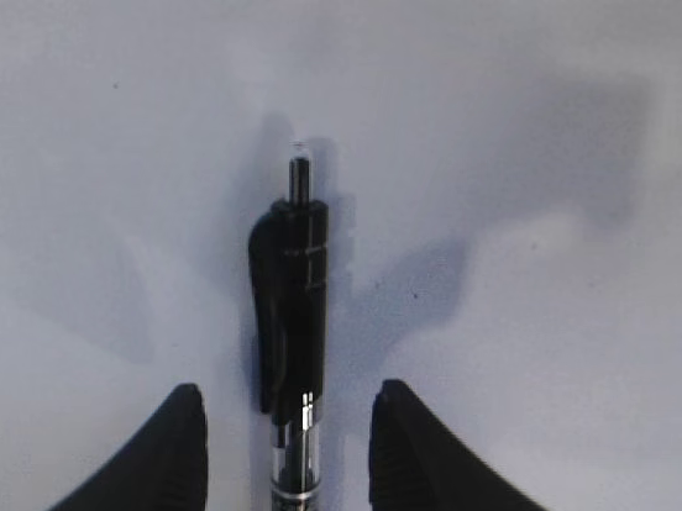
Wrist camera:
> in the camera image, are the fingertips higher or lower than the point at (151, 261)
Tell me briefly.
In the camera image, the fingertips appear lower than the point at (151, 261).
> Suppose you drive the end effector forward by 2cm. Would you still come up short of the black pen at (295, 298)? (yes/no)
no
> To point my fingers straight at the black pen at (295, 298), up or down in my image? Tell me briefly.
Go up to aim at the black pen at (295, 298).
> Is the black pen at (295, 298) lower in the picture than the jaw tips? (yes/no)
No.
